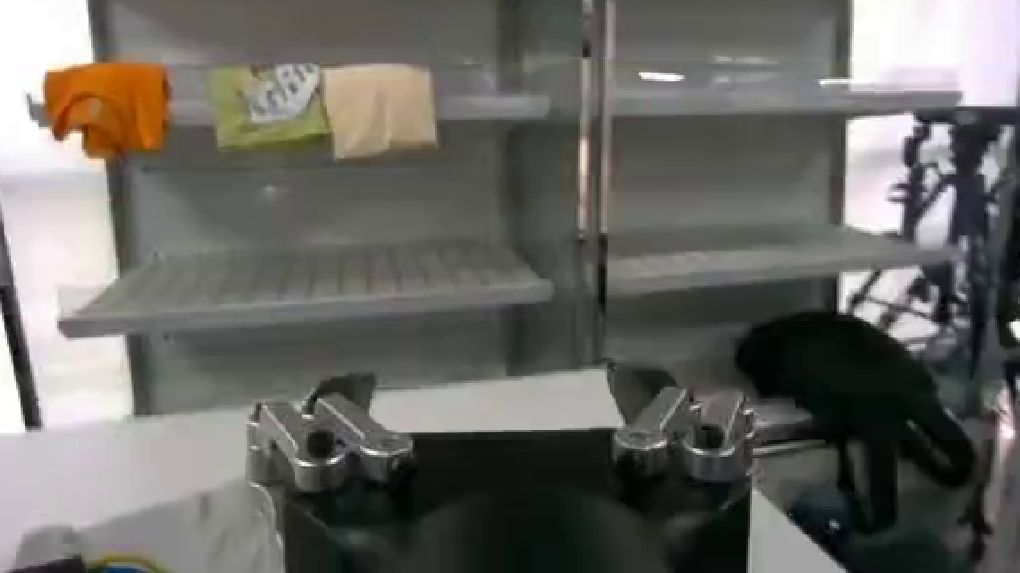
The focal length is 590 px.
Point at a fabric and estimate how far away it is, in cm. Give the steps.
Location: (106, 97)
Endpoints: (106, 63), (106, 156)
Size in pixels = 156 - 63 = 93 px
True size: about 15.3 cm
Depth = focal length * true size / size in pixels = 590 * 15.3 / 93 = 97.1 cm
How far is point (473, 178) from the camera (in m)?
1.509
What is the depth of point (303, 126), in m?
1.036
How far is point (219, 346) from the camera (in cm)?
144.3
